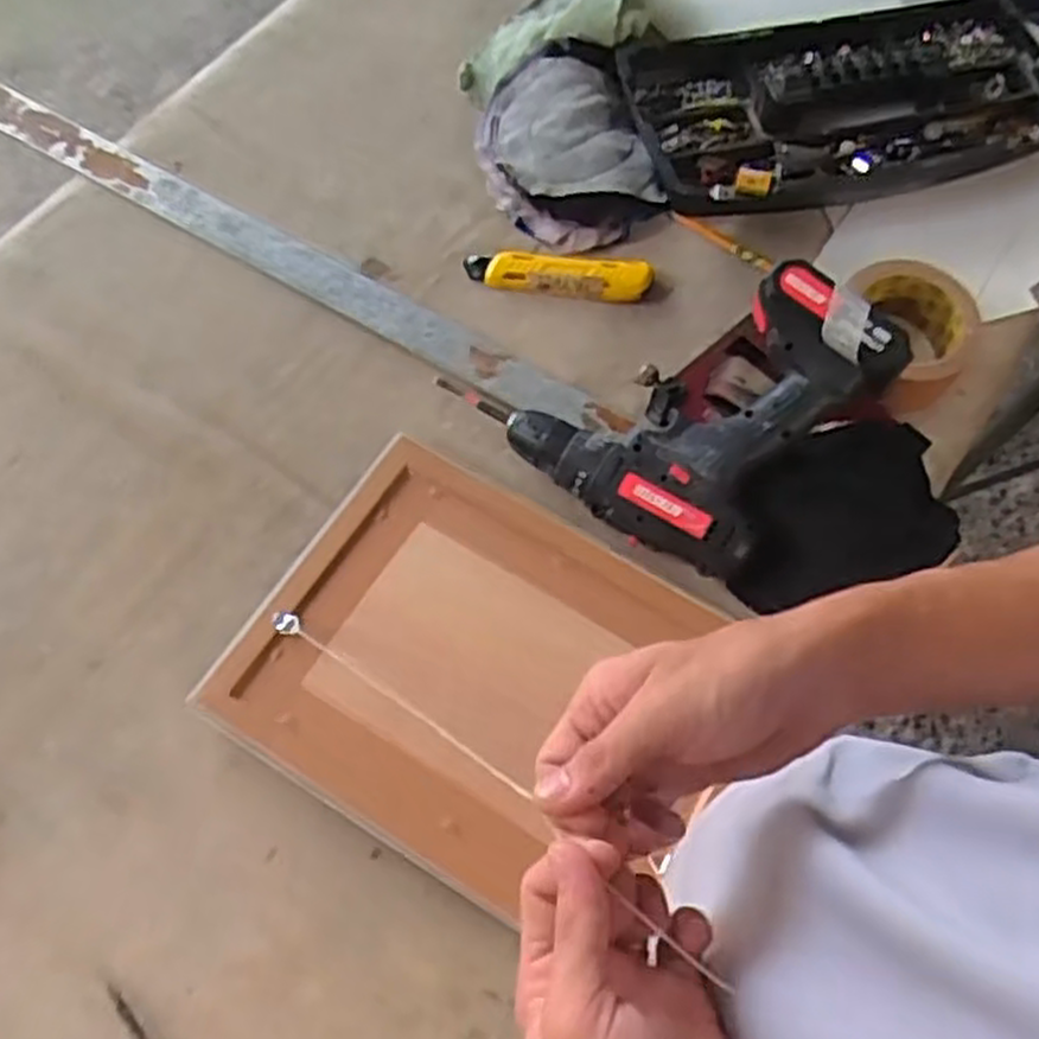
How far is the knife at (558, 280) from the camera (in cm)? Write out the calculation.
Edge pixels: (464, 269), (654, 283)
Actual span parallel to the image plane ≈ 15.0 cm
Span in the image = √((654 - 464)² + (283 - 269)²) = 191 px
Focal length ≈ 930 px
Depth = focal length × actual span / span in the image = 930 × 15.0 / 191 = 73.0 cm
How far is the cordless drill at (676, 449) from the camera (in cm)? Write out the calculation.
Edge pixels: (438, 381), (909, 342)
Actual span parallel to the image plane ≈ 32.2 cm
Span in the image = √((909 - 438)² + (381 - 342)²) = 473 px
Depth = focal length × actual span / span in the image = 930 × 32.2 / 473 = 63.3 cm
